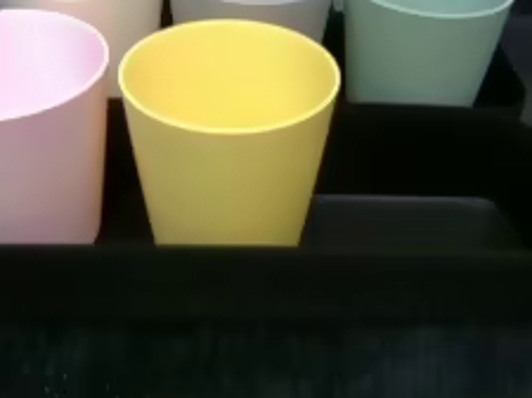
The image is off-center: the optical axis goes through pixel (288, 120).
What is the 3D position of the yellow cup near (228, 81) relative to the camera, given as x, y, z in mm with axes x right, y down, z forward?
(-23, -15, 294)
